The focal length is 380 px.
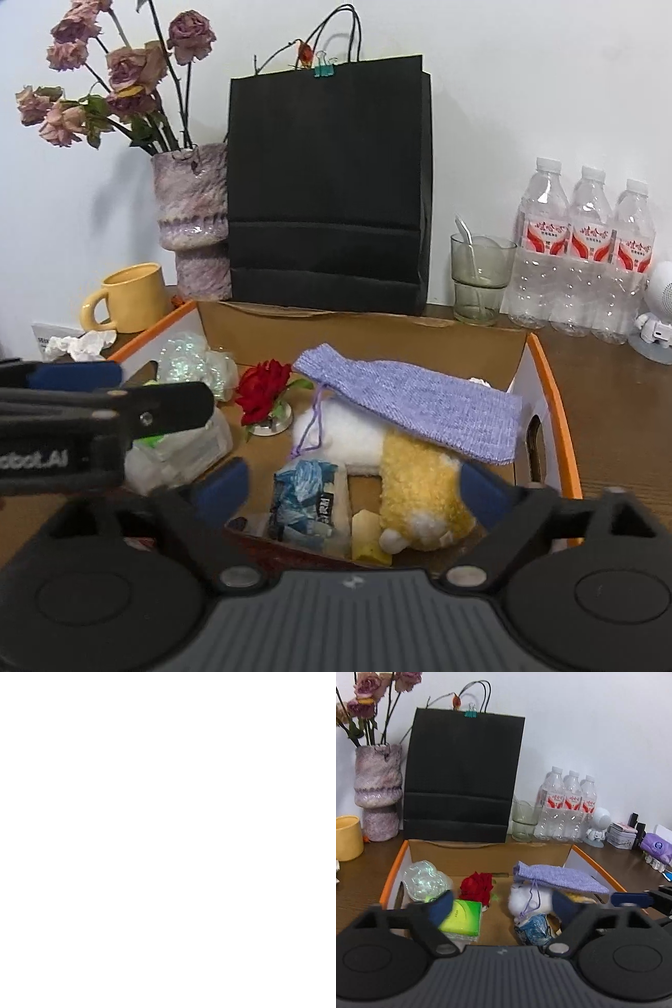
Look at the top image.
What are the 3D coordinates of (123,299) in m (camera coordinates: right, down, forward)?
(-0.293, -0.055, 0.473)

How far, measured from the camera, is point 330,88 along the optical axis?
0.38 metres

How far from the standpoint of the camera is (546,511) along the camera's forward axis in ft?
0.23

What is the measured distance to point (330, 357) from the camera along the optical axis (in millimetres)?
250

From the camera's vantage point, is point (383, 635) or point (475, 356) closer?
point (383, 635)

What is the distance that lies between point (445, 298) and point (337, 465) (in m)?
0.38

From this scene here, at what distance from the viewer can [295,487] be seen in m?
0.21

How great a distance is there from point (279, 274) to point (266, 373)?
8.76 inches

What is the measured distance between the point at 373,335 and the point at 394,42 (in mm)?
411

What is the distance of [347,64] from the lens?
0.36m

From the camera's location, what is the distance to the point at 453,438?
18.6 centimetres

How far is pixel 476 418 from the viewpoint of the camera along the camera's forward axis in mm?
207

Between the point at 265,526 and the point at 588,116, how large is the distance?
0.57 meters

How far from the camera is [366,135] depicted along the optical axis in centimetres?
38.2

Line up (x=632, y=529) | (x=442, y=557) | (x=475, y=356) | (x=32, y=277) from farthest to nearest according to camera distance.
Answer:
1. (x=32, y=277)
2. (x=475, y=356)
3. (x=442, y=557)
4. (x=632, y=529)

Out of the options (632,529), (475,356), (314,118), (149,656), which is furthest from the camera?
(314,118)

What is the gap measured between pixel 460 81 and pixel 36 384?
538 millimetres

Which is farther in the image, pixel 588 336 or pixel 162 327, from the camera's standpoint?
pixel 588 336

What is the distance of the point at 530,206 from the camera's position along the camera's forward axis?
410mm

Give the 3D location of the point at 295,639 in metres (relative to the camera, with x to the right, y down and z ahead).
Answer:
(-0.006, 0.040, 0.039)

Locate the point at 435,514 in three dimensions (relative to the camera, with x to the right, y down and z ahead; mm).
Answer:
(51, 91, 176)

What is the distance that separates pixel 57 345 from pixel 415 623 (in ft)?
1.83

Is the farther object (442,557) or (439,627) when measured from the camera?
(442,557)
